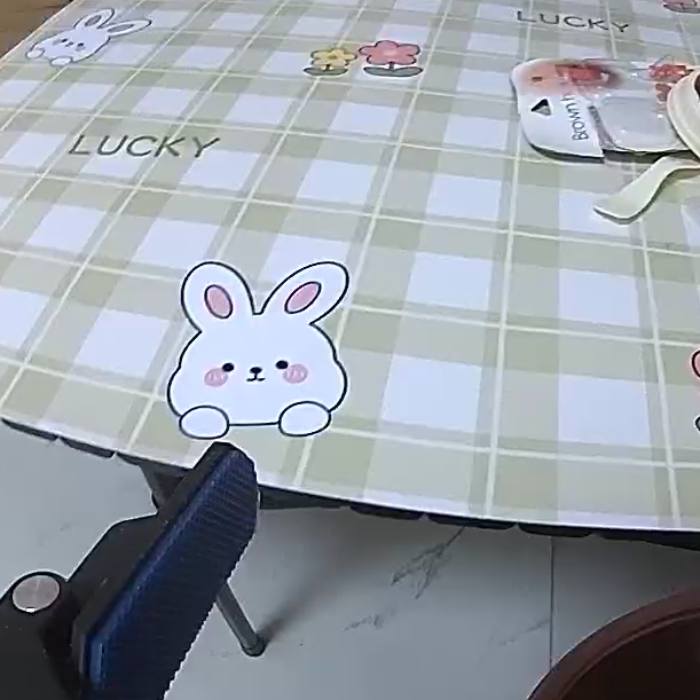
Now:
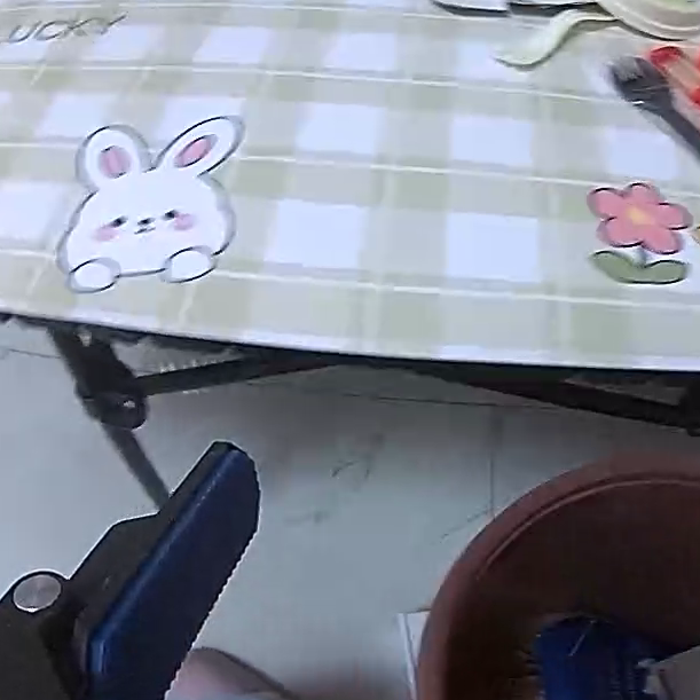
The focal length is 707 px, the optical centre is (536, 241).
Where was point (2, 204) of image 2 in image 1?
[101, 333]
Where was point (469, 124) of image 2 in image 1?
[573, 280]
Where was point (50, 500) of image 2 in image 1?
hidden
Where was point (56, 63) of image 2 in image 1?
[151, 184]
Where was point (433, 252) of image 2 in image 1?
[546, 416]
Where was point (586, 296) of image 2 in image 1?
[691, 461]
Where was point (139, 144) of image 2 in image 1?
[244, 285]
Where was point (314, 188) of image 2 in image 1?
[426, 345]
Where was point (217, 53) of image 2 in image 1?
[317, 189]
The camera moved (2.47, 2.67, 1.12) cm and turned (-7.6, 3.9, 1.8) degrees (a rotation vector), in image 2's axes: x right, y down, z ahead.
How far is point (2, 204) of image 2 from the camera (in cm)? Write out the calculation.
In image 1: (101, 333)
Lens distortion: too large to triangulate
Depth ≈ 23.0 cm
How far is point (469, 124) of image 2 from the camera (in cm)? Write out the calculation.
In image 1: (573, 280)
Lens distortion: small
Without the rotation = (573, 280) rotated by (7.6, -3.9, -1.8) degrees = (525, 186)
Parallax in y = 186 - 124 = 62 px
Pixels from centre = 186 - 241 = -55 px
Depth = (focal length × move down - pixels from centre × move ahead) / parallax = (707 × 2.67 - (-55) × 1.12) / 62 = (1887.69 - (-61.6)) / 62 = 1949.29 / 62 = 31.4 cm
